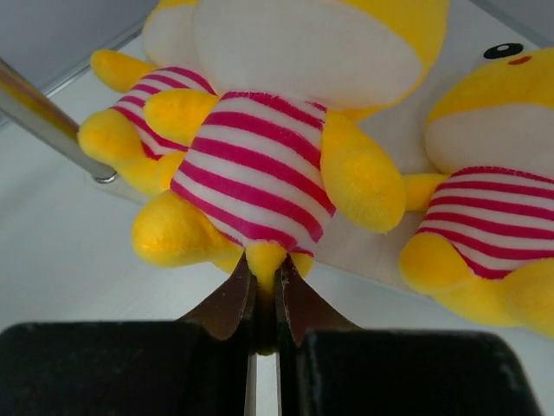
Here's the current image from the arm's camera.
(1) How far does the camera sit from the point at (431, 171)? No need to be exact. Tell me briefly.
Solution: Somewhere near 10 inches.
(2) how far away is the point at (27, 261) from the camera in this shot
No need to be exact. Tell me briefly.
Solution: It's 13 inches away.
(3) What's the camera depth reading for the point at (221, 146)? No need to be exact. Tell me briefly.
Solution: About 5 inches from the camera.
(4) Which is nearer in depth, the point at (305, 72) or the point at (96, 162)? Tell me briefly.
Solution: Looks like the point at (305, 72).
(5) distance from the point at (96, 162) to the point at (296, 152)? No need to be exact. Tell me briefly.
Solution: Looks like 8 inches.
(6) What distance separates the point at (29, 279) from the camera? No need to be exact. Tell me briefly.
Solution: It's 13 inches away.
